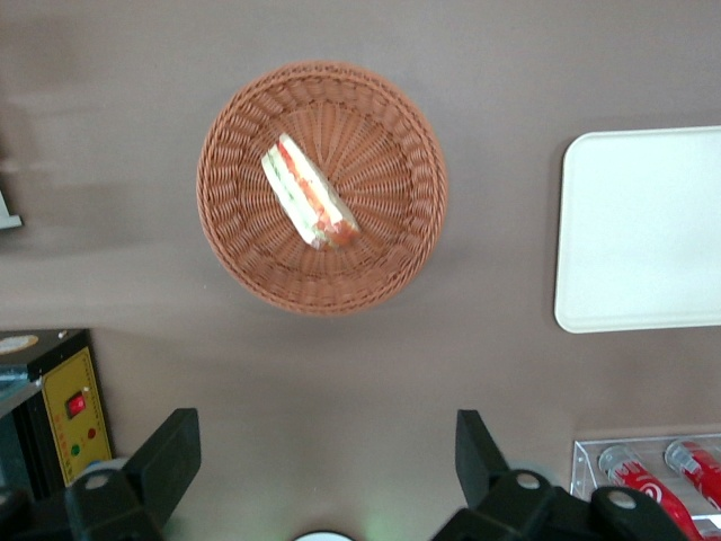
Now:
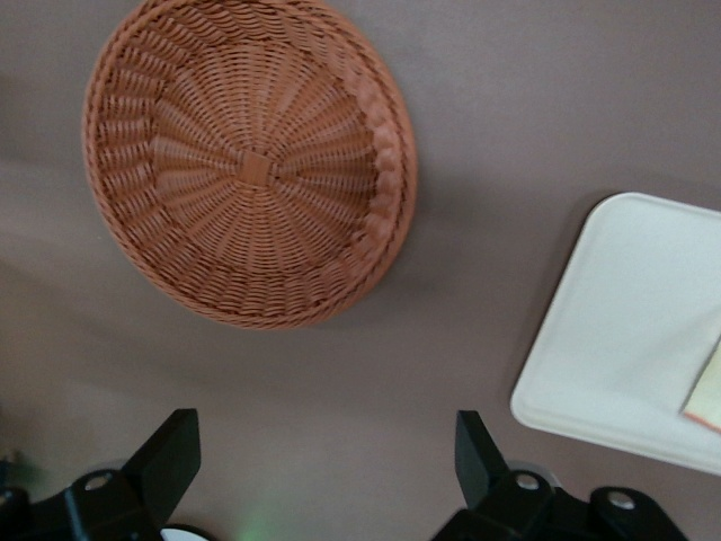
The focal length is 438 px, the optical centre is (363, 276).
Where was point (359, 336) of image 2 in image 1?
[426, 302]
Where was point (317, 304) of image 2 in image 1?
[394, 278]
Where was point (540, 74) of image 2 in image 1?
[500, 75]
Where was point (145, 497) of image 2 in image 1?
on the gripper
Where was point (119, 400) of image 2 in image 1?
[241, 426]
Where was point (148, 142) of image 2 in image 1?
[236, 198]
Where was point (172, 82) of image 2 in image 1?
[248, 150]
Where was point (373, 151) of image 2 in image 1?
[403, 156]
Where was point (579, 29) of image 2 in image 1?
[516, 41]
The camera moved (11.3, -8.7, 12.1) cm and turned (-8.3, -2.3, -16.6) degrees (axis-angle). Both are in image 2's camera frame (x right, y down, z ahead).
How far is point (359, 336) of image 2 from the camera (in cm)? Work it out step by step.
Same point in image 1: (426, 302)
Lens distortion: small
Without the rotation = (426, 302) rotated by (8.3, 2.3, 16.6) degrees = (443, 259)
Disparity in x = 443 - 359 = 84 px
Pixels from centre = 443 - 363 = 80 px
Depth = (focal length * move right - pixels from centre * move ahead) / disparity = (438 * 11.3 - 80 * 12.1) / 84 = (4949.4 - 968) / 84 = 3981.4 / 84 = 47.4 cm
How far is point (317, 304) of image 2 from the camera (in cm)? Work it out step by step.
Same point in image 1: (394, 278)
Lens distortion: small
Without the rotation = (394, 278) rotated by (8.3, 2.3, 16.6) degrees = (419, 226)
Disparity in x = 419 - 317 = 102 px
Pixels from centre = 419 - 363 = 56 px
Depth = (focal length * move right - pixels from centre * move ahead) / disparity = (438 * 11.3 - 56 * 12.1) / 102 = (4949.4 - 677.6) / 102 = 4271.8 / 102 = 41.9 cm
